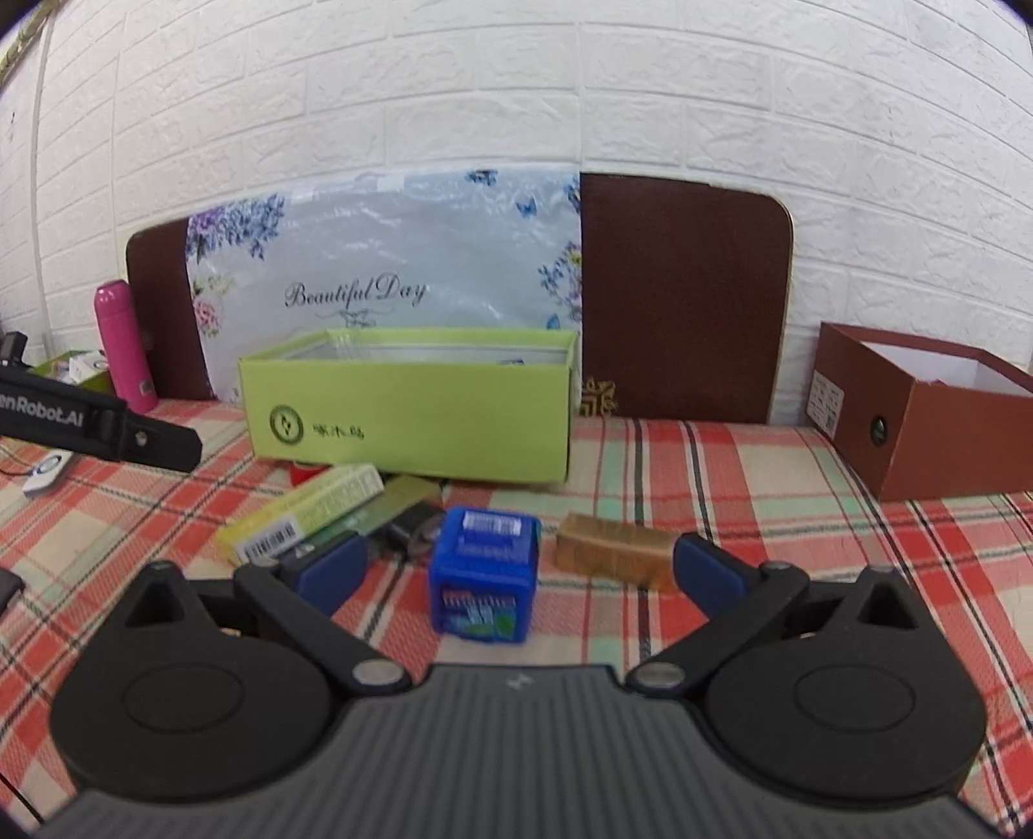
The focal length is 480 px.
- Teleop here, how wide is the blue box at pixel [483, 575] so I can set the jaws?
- 5.3 centimeters
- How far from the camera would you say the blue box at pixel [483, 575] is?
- 22.4 centimeters
